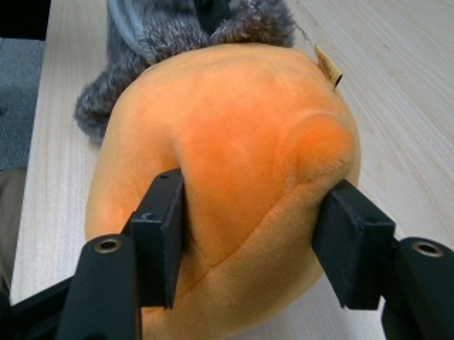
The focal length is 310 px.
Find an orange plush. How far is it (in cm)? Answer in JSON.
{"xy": [233, 114], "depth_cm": 8.7}
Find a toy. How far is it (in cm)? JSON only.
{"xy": [155, 30], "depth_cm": 15.8}
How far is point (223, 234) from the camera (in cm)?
8.5
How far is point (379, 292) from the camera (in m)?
0.072
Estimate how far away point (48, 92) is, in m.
0.254
